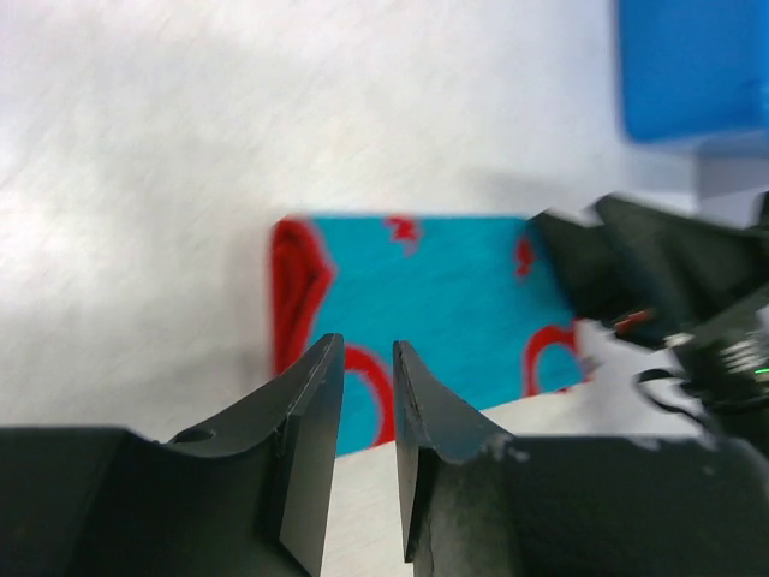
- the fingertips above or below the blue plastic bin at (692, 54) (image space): below
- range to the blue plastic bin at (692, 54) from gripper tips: 42.0 centimeters
